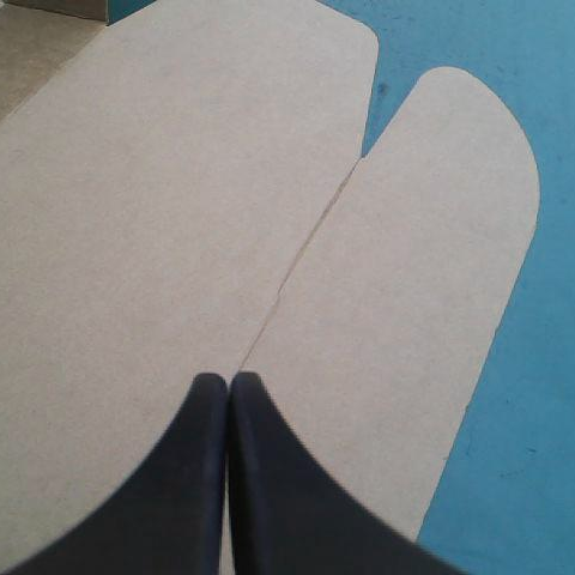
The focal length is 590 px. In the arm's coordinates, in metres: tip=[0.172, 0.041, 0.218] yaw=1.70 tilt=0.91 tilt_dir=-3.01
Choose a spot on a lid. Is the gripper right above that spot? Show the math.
Lid: pixel (77, 276)
Where the gripper would land: (214, 520)
Error right in the image ≈ -0.072 m
Error up in the image ≈ 0.112 m
Image right, in the arm's axes = (cos(yaw), sin(yaw)) = (cos(1.70), sin(1.70)) = (-0.129, 0.992)
Image up, in the arm's axes = (-sin(yaw), cos(yaw)) = (-0.992, -0.129)
Move = error right · image right + error up · image up = -0.072 · (-0.129, 0.992) + 0.112 · (-0.992, -0.129) = (-0.102, -0.086) m
Target = tip + move = (0.172, 0.041) + (-0.102, -0.086) = (0.070, -0.045) m
Length of the move = √((-0.102)² + (-0.086)²) = 0.133 m
Lined up (within 0.02 m)? 0.133 ≥ 0.02, so no
